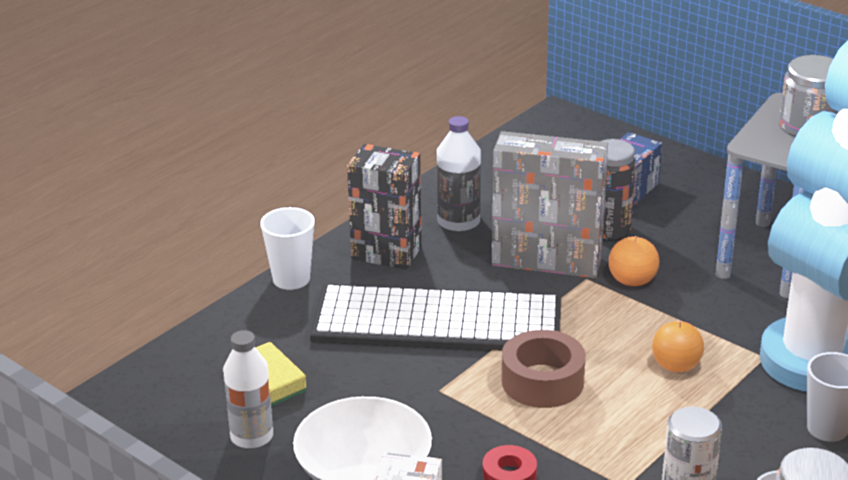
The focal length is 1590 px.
| the keyboard at (430, 316) camera depth (m) | 2.31 |
| the box at (548, 203) camera depth (m) | 2.36 |
| the cup at (828, 396) camera depth (m) | 2.04 |
| the bottle at (247, 393) camera depth (m) | 2.05 |
| the spot at pixel (402, 268) camera depth (m) | 2.44 |
| the spot at pixel (262, 423) camera depth (m) | 2.08 |
| range the box at (548, 203) to the keyboard at (430, 316) (m) | 0.25 |
| the spot at pixel (328, 214) depth beyond the spot at pixel (569, 336) (m) | 1.59 |
